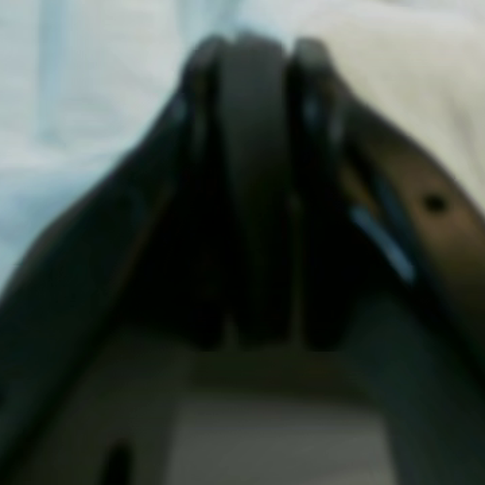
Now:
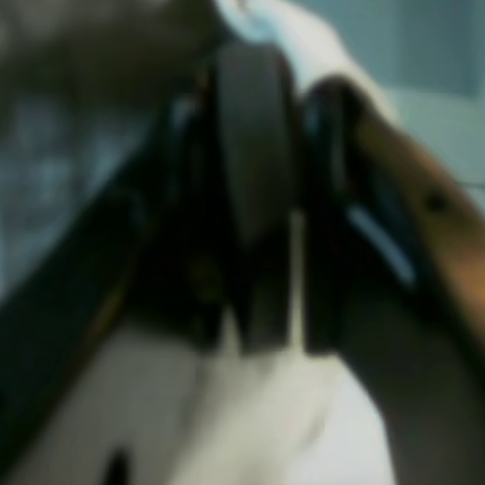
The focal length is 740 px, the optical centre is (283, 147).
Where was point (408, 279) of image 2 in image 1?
on the gripper
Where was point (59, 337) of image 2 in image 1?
on the gripper
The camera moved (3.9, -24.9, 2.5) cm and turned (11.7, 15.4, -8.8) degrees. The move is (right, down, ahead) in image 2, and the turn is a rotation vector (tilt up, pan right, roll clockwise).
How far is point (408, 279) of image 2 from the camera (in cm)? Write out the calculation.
Match in image 1: it moves with the camera, so can't triangulate
Depth: about 7.6 cm
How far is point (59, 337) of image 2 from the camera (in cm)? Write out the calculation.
Match in image 1: it moves with the camera, so can't triangulate
Depth: about 6.6 cm
